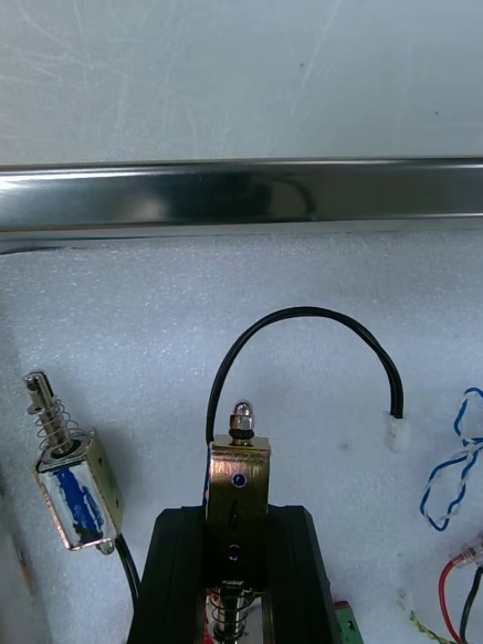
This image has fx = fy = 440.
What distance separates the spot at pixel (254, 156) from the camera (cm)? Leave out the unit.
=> 10.9
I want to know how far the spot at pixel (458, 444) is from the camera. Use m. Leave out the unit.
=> 0.146
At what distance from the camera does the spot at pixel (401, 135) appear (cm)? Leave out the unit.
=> 11.0
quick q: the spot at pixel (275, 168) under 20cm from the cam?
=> yes
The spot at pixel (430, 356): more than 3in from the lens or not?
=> yes
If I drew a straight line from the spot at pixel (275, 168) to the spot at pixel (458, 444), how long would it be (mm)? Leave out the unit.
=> 115
